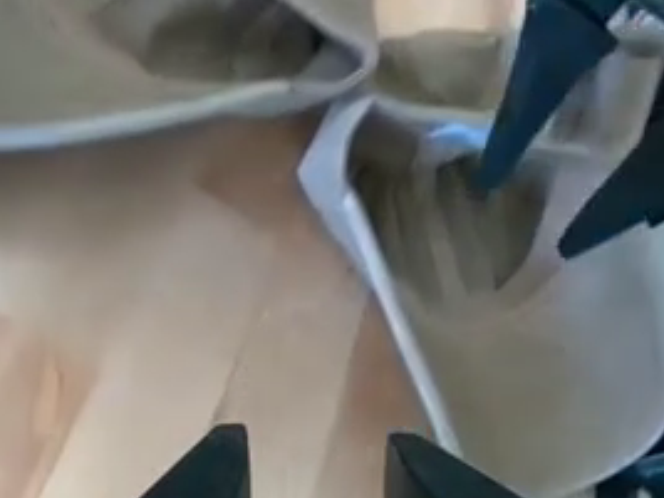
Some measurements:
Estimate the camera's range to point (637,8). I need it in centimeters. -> 26.1 centimeters.
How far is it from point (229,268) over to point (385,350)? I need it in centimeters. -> 8.8 centimeters.
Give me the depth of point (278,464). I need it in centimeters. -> 31.9 centimeters.
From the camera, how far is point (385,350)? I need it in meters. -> 0.386 meters.
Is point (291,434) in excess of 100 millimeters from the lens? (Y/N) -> Y.
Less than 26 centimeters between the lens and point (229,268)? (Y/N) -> N.
